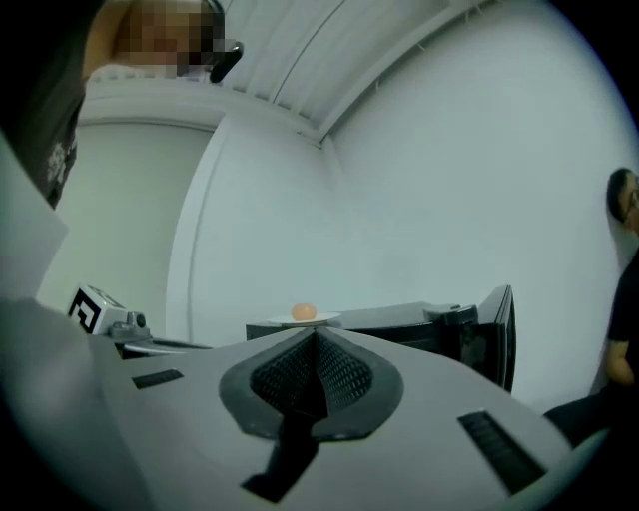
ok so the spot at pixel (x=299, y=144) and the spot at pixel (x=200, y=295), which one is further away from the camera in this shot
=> The spot at pixel (x=299, y=144)
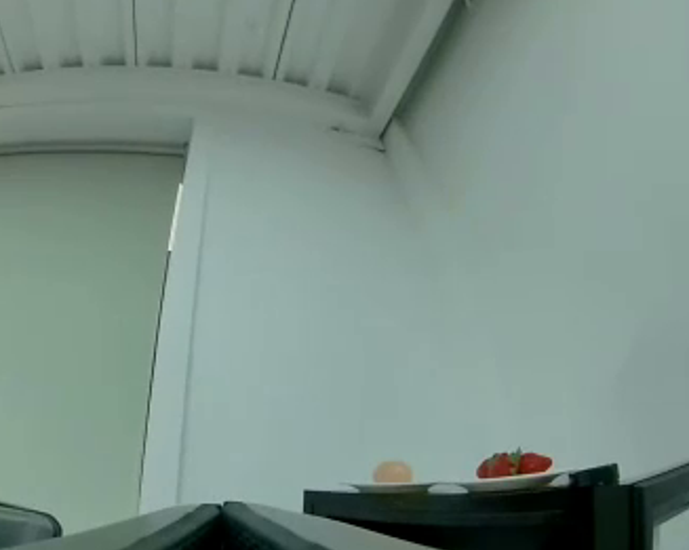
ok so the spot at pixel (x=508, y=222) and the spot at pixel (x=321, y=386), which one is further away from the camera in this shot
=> The spot at pixel (x=508, y=222)
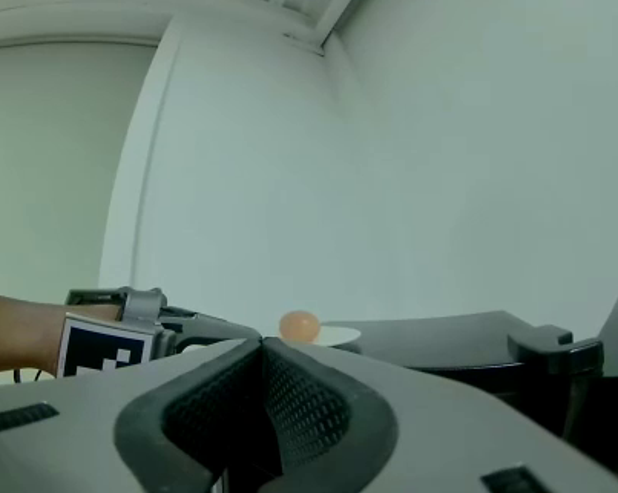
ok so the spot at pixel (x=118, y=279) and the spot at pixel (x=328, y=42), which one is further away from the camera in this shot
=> The spot at pixel (x=328, y=42)
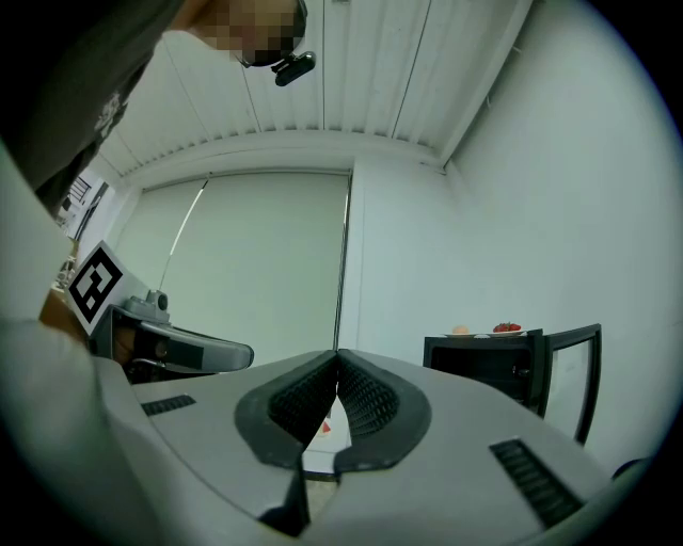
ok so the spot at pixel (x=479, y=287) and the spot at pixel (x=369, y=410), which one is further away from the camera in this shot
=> The spot at pixel (x=479, y=287)
